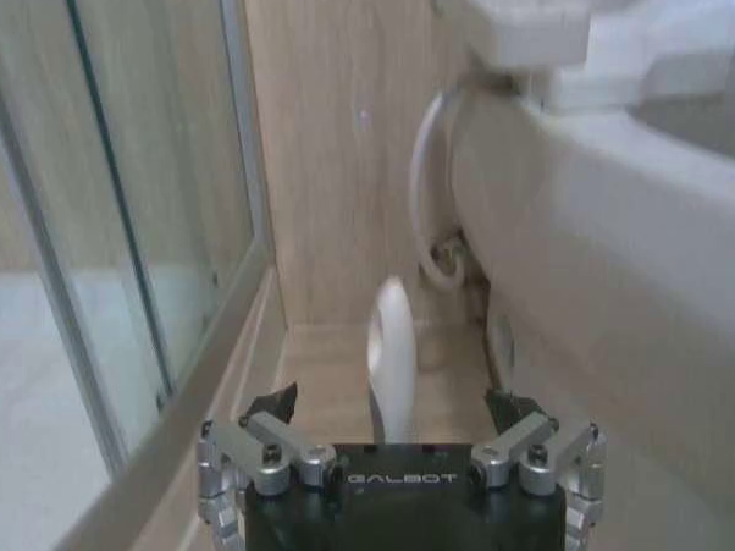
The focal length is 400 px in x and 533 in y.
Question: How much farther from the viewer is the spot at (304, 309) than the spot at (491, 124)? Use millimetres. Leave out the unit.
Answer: 330

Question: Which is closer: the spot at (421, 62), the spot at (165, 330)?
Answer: spot at (165, 330)

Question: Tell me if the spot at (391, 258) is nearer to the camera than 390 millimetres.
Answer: no

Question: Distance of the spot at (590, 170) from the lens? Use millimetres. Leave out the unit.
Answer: 284

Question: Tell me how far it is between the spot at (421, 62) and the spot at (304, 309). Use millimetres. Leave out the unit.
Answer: 399

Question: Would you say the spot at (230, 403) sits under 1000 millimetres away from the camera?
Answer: yes

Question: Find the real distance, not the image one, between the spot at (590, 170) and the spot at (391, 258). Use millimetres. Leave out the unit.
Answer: 483

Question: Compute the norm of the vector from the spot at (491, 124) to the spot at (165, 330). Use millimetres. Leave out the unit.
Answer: 433

